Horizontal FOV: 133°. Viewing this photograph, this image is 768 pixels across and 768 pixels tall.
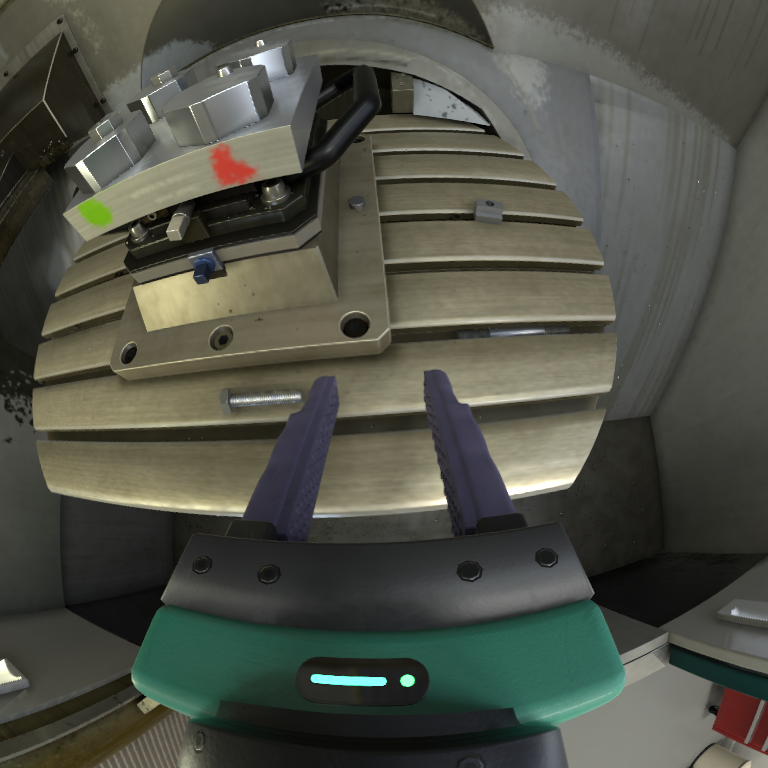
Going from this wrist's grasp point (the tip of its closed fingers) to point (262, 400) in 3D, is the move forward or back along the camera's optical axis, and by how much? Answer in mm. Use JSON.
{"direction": "forward", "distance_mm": 41}

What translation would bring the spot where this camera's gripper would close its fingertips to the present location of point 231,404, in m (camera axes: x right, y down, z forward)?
(-0.102, 0.012, 0.039)

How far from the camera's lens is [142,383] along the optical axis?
0.228 metres

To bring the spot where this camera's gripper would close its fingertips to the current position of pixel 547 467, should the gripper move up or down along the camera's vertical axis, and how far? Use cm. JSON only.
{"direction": "down", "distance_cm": 5.4}

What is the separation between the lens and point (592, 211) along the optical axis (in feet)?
1.303

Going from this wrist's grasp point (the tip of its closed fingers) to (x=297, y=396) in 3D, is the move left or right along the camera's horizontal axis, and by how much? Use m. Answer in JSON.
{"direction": "left", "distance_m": 0.055}

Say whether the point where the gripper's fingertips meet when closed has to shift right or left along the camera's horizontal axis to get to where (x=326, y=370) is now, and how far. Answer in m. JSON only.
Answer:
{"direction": "left", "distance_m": 0.038}

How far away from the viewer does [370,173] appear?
0.273 m

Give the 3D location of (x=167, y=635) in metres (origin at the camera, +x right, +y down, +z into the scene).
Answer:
(-0.037, 0.043, 0.036)

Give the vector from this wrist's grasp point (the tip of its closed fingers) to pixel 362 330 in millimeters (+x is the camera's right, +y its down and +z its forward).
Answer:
(-12, -37, 47)

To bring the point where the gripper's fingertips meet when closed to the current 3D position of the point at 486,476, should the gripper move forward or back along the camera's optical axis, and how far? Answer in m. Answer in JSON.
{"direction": "back", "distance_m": 0.080}

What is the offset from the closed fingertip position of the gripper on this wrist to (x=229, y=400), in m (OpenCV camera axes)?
(-0.102, 0.009, 0.037)

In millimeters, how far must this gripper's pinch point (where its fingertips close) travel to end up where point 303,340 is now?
72

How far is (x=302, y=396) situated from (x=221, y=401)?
0.056 meters

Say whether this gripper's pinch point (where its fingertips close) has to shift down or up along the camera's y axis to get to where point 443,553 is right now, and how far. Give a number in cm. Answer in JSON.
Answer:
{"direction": "down", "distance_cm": 3.0}

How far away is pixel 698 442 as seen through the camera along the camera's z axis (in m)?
0.571

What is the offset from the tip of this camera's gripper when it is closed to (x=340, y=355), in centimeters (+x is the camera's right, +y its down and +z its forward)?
(-2.8, -2.1, 5.7)

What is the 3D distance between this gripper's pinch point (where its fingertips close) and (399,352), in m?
0.066
